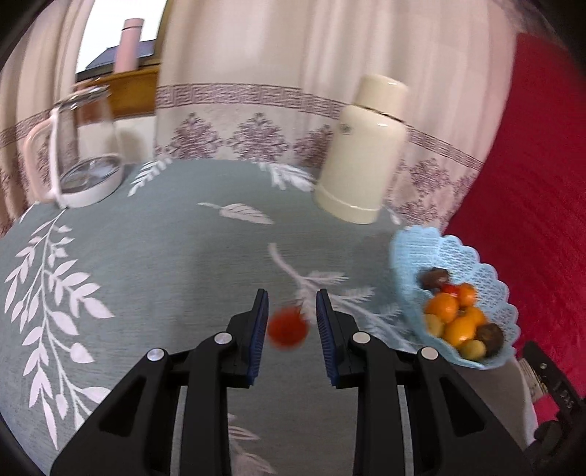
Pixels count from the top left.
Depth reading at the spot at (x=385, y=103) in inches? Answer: 10.6
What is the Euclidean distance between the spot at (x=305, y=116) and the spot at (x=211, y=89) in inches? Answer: 9.2
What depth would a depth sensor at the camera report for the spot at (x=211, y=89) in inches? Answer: 15.6
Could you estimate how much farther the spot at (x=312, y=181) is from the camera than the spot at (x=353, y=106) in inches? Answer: 6.3
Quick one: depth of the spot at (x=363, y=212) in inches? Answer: 14.0
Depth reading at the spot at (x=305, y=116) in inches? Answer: 19.3
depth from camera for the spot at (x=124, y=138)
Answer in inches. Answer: 16.2
